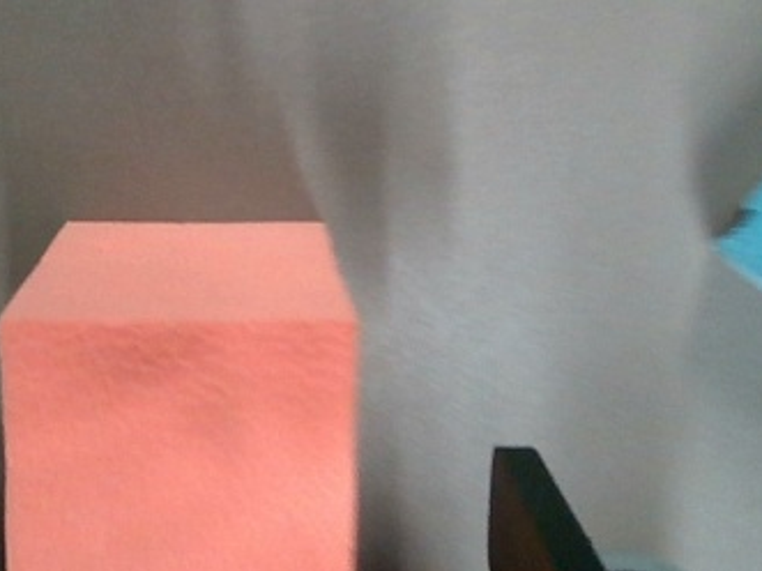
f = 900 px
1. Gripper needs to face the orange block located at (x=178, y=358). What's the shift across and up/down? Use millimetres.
left: 7 and up: 32
